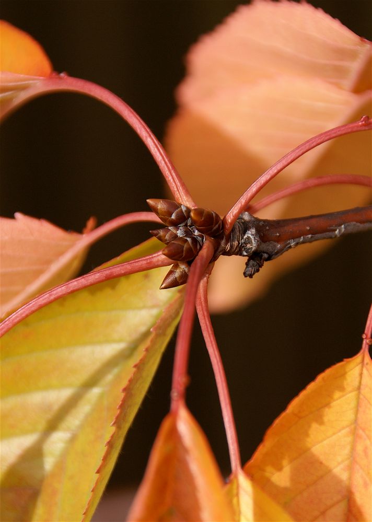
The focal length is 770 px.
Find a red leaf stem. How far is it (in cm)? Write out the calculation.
Position in the image: (218, 372)
Endpoints: (202, 277), (237, 471)
Size in pixels = sqrt((237 - 202)^2 + (471 - 277)^2) = 197 px
Physical size: about 2.4 cm
Distance from the camera = focal length * physical size / size in pixels = 770 * 2.4 / 197 = 9.4 cm
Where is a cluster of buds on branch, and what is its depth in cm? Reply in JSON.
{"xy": [184, 235], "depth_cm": 9.8}
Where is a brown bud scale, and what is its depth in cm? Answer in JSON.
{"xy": [169, 211], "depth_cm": 9.8}
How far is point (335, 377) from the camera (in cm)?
9.7
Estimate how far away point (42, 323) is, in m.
0.112
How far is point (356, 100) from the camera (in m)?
0.124
